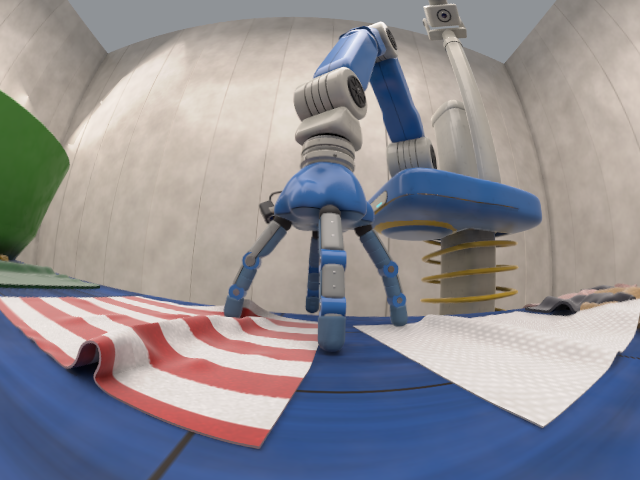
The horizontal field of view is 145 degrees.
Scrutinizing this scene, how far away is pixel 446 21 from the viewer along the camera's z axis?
0.49m

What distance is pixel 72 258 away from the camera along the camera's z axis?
102.9 cm

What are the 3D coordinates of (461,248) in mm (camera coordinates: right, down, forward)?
(306, 18, 488)

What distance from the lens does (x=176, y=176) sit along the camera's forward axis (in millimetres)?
1125

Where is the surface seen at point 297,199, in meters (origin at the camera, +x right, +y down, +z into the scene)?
(-0.019, -0.035, 0.215)

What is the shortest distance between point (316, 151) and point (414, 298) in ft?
3.33

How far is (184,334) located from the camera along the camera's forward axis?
5.18 inches

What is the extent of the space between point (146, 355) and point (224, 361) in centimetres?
4.2

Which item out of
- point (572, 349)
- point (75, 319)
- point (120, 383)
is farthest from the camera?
point (75, 319)

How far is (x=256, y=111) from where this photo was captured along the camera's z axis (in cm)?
119.4

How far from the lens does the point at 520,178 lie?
1.21 meters

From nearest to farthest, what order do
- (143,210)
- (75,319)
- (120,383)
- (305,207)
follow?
1. (120,383)
2. (75,319)
3. (305,207)
4. (143,210)

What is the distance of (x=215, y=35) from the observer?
1.29 m

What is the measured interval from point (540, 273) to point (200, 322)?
1746 mm

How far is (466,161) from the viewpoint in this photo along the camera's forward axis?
0.55 metres

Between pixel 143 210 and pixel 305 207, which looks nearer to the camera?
pixel 305 207

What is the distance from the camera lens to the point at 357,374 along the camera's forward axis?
0.12 meters

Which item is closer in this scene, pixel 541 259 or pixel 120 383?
pixel 120 383

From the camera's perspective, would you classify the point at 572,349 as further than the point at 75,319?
No

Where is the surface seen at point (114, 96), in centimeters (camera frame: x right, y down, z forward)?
(-151.1, -105.5, 120.3)

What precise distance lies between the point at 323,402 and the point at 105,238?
1.55 m

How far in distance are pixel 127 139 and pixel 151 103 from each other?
278 mm

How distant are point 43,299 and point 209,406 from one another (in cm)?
22.1
